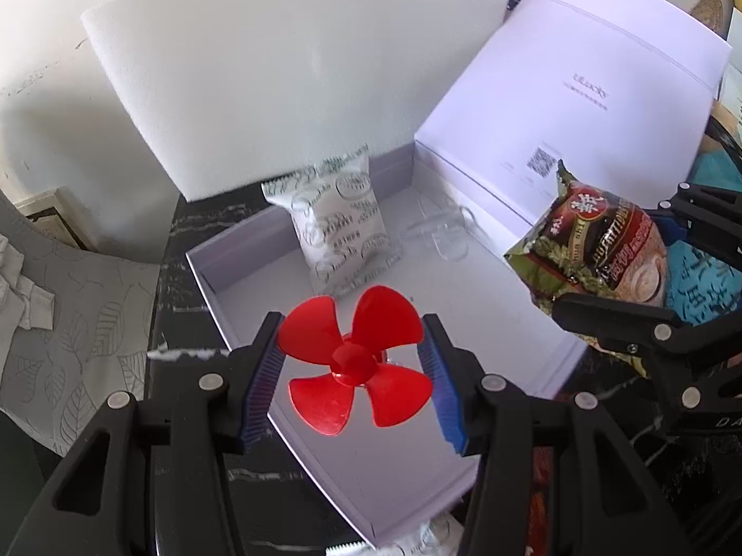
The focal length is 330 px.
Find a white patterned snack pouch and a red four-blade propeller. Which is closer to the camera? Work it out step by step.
White patterned snack pouch: pixel (329, 200), depth ~ 22.0 cm
Red four-blade propeller: pixel (385, 320), depth ~ 9.9 cm
Comparison: 9.9 < 22.0
Closer to the camera: red four-blade propeller
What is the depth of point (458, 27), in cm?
24.0
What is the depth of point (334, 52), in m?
0.23
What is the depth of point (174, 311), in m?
0.24
